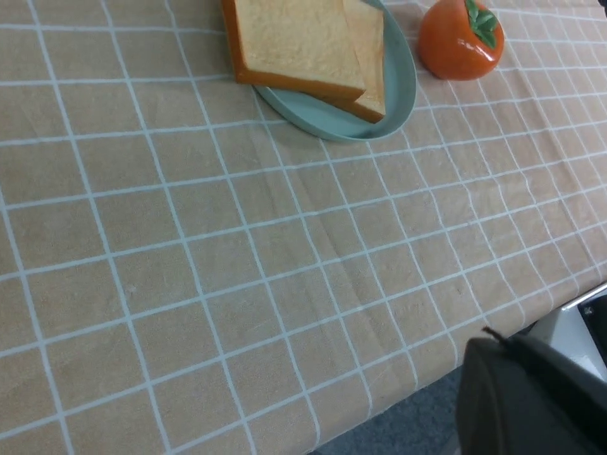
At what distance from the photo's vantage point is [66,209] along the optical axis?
13.12 inches

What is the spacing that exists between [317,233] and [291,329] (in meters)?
0.08

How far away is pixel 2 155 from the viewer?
32.4 centimetres

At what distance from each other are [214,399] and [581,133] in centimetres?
57.2

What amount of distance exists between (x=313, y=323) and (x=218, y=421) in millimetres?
97

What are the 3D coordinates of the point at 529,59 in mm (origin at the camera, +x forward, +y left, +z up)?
(698, -269, 200)

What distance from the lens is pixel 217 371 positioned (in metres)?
0.35

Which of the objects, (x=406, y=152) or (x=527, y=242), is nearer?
(x=406, y=152)

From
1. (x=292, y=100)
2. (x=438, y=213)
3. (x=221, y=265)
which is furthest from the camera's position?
(x=438, y=213)

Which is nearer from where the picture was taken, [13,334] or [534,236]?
[13,334]

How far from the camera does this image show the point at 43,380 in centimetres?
29.6

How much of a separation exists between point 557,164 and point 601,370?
0.745 feet

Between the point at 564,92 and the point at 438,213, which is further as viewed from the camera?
the point at 564,92

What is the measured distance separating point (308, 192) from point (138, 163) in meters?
0.13

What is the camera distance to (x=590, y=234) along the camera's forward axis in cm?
63.6

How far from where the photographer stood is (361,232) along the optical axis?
453mm

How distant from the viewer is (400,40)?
21.33 inches

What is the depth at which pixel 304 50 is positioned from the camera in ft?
1.44

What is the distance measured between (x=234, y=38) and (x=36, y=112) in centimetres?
14.6

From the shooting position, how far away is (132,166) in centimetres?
36.6

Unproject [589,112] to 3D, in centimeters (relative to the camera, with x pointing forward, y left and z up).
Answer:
(73.4, -35.6, 14.3)

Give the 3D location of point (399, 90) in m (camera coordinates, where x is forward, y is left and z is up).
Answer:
(0.529, -0.088, 0.126)

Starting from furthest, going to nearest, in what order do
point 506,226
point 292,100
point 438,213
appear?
point 506,226 → point 438,213 → point 292,100
